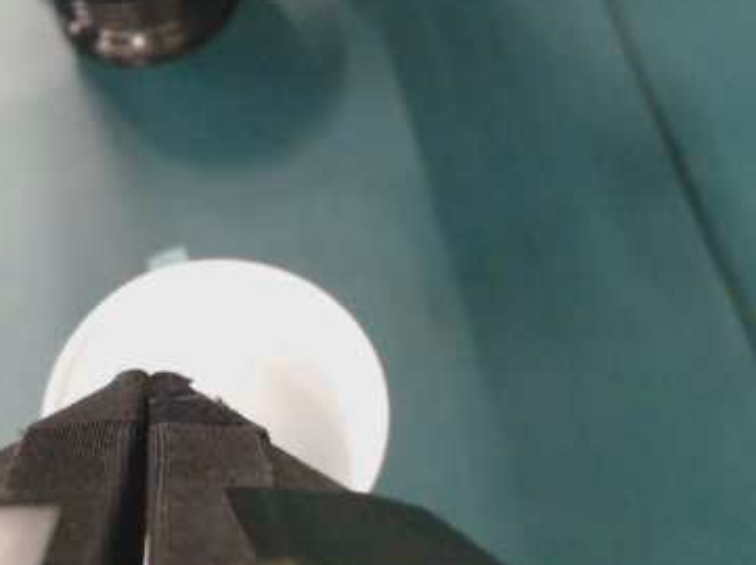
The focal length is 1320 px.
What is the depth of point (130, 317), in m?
0.318
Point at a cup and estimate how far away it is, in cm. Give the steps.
Position in the image: (254, 344)
Opposite edges: (80, 323), (388, 395)
Span in pixels = sqrt((388 - 80)^2 + (395 - 323)^2) = 316 px
Physical span ≈ 7.4 cm
Depth = focal length * physical span / span in pixels = 1320 * 7.4 / 316 = 30.9 cm
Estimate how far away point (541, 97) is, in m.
0.398
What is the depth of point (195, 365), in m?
0.334
